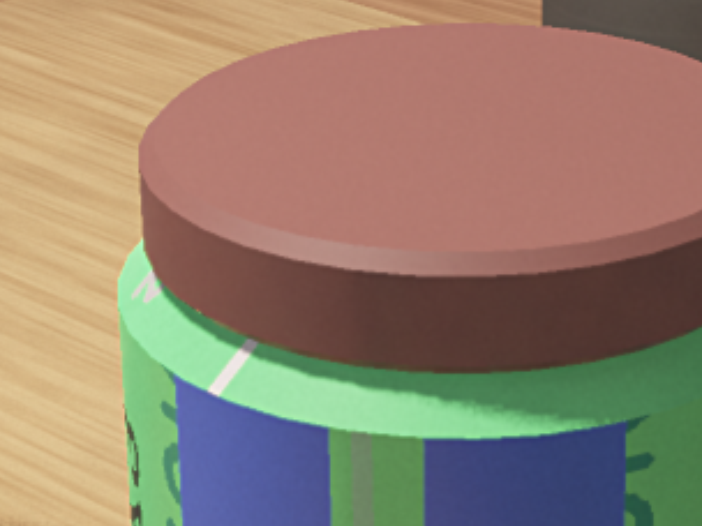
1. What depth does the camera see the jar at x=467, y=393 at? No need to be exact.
301 millimeters.
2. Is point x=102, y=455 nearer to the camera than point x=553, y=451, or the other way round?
Point x=553, y=451.
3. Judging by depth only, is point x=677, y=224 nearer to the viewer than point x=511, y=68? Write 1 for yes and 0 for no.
1
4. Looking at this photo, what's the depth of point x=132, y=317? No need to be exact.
328 millimeters.
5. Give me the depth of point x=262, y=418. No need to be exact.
307 millimeters.
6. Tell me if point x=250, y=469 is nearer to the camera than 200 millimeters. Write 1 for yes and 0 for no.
0
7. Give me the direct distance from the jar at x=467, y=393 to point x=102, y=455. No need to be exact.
224 millimeters.
